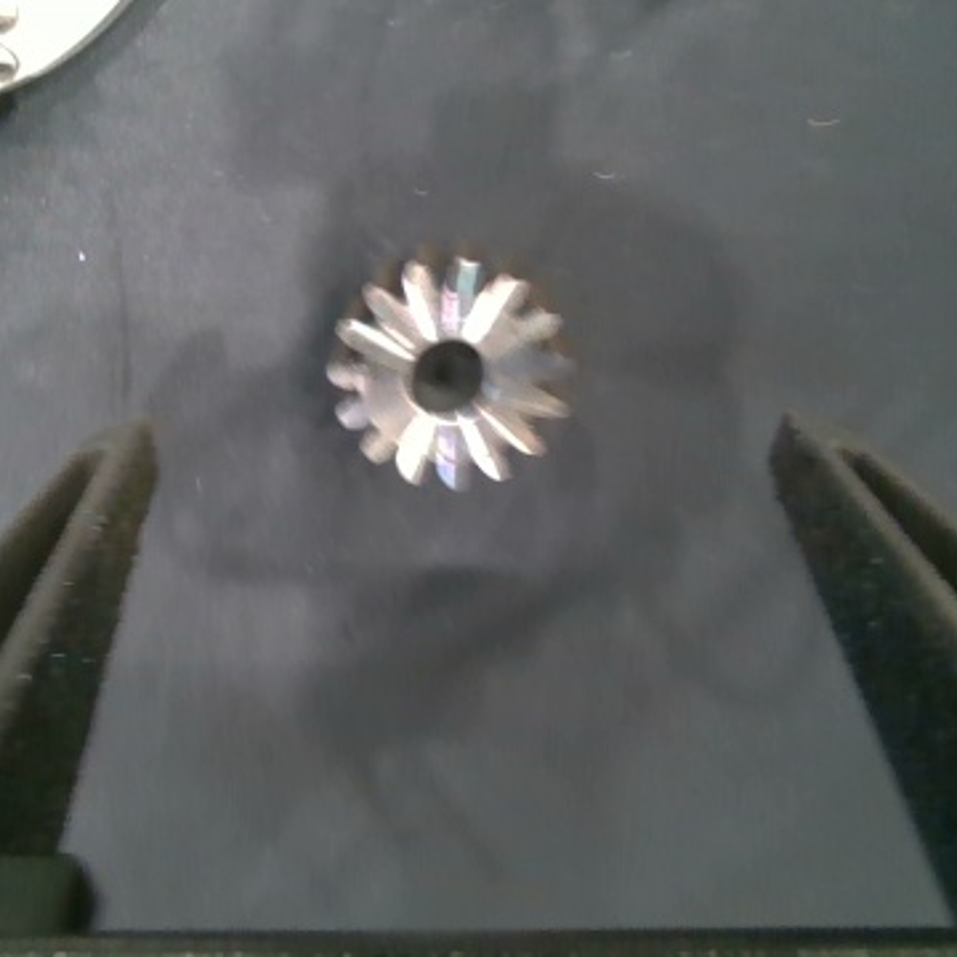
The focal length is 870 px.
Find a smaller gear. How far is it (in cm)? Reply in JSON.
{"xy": [453, 362], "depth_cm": 15.9}
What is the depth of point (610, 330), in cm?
17.7
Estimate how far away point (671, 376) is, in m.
0.181
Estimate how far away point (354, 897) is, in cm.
25.1
